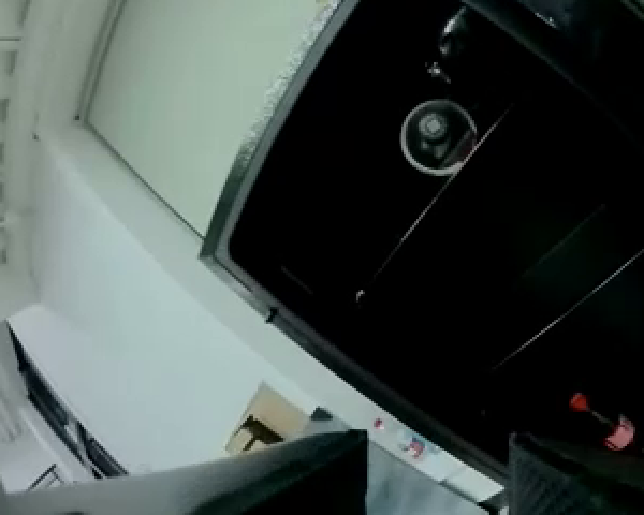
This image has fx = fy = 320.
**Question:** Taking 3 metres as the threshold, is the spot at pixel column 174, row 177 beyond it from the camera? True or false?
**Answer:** False

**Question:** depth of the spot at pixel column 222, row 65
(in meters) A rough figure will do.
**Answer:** Approximately 1.1 metres

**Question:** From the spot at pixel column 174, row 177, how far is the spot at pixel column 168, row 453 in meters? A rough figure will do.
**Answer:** Approximately 1.6 metres

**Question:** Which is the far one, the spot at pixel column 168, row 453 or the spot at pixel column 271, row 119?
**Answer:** The spot at pixel column 168, row 453

